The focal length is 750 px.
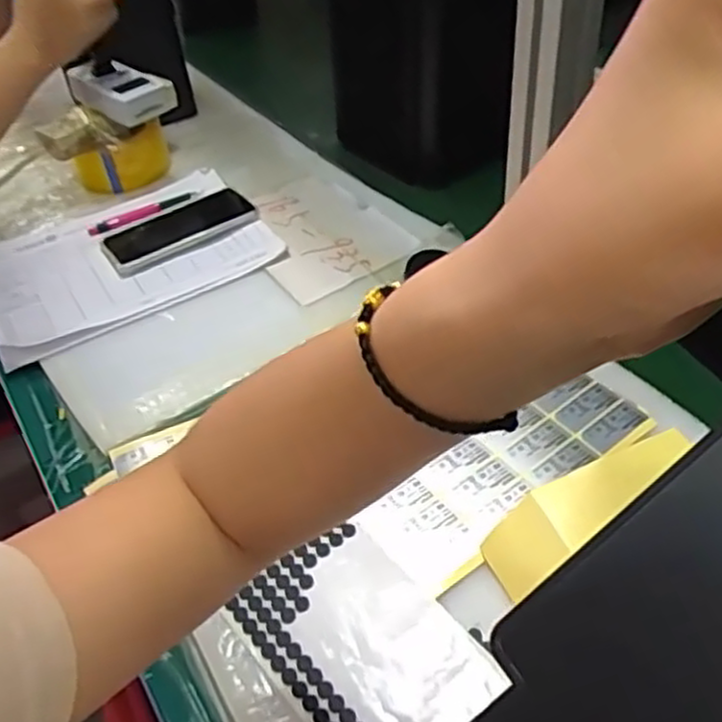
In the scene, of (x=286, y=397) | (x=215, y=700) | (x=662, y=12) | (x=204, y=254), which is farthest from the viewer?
(x=204, y=254)

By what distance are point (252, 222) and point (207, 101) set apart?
37.0 cm

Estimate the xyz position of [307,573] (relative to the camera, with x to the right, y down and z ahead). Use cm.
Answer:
(-3.6, 14.4, 51.2)

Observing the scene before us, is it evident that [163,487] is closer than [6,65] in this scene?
Yes

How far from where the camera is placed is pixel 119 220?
85.1 cm

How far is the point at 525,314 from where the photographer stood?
16.5 cm

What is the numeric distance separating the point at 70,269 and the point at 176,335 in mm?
151

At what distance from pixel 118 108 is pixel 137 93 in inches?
1.09

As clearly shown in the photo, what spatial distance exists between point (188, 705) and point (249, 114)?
818 mm

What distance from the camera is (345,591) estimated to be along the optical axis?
0.500 metres

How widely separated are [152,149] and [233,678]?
2.165 ft

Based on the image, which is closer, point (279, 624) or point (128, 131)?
point (279, 624)

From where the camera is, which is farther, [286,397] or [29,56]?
[29,56]

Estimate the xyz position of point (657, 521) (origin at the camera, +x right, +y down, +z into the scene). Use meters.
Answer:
(0.054, 0.029, 0.137)

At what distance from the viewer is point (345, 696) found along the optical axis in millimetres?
450

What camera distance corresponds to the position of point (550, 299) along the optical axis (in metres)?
0.158

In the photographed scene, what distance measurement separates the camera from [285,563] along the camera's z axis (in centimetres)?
51.7

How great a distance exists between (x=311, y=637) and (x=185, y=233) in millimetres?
482

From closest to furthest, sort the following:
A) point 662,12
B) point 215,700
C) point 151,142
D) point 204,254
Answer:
point 662,12
point 215,700
point 204,254
point 151,142

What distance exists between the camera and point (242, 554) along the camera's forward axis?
1.054ft

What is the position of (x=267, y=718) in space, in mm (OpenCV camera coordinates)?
(-56, 214, 451)

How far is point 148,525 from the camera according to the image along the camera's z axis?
1.008 feet

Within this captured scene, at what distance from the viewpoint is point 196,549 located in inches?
12.27
